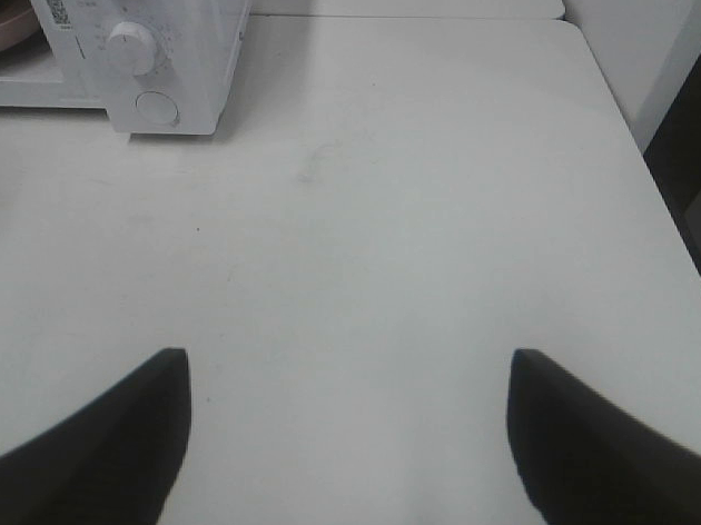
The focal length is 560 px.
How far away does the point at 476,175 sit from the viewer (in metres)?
0.504

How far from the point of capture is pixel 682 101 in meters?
0.550

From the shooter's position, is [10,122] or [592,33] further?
[592,33]

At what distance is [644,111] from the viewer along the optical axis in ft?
1.847

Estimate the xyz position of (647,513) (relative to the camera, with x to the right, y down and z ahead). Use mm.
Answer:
(38, 32, 74)

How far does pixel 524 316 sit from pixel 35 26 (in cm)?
50.4

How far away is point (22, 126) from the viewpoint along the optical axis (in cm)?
53.8

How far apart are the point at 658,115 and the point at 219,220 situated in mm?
448

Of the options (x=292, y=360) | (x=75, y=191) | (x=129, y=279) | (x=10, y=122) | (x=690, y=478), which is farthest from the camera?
(x=10, y=122)

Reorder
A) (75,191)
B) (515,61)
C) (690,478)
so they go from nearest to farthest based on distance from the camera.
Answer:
(690,478) < (75,191) < (515,61)

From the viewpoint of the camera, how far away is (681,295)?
0.424 metres

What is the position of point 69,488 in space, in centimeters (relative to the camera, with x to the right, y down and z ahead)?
(-3.4, 2.8, 7.0)

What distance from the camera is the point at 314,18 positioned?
0.674 meters

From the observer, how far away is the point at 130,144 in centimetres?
52.6

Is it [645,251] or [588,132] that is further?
[588,132]

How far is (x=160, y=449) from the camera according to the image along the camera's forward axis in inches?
4.02

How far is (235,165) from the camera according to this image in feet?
1.672

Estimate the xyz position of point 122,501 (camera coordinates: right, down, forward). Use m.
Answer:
(-0.035, 0.036, 0.087)

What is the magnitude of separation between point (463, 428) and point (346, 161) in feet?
0.868

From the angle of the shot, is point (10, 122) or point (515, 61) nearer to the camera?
point (10, 122)

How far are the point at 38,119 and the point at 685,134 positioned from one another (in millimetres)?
655

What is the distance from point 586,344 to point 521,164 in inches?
7.52

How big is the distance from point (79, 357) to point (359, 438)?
7.87 inches
